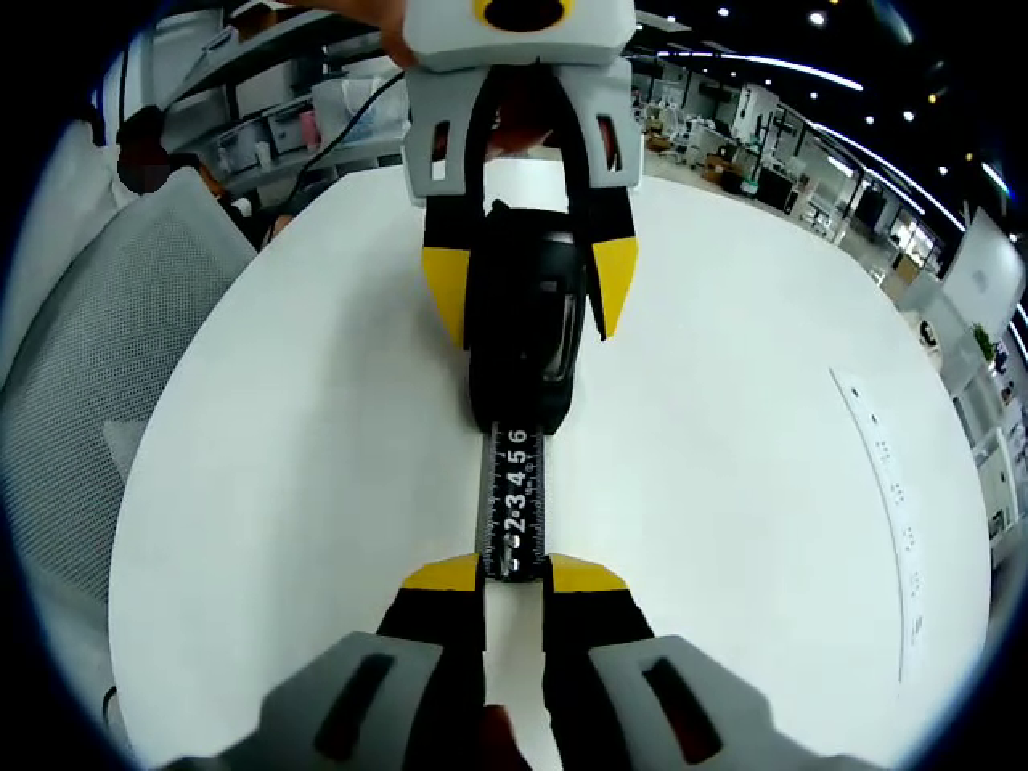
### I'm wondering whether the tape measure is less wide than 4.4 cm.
Yes

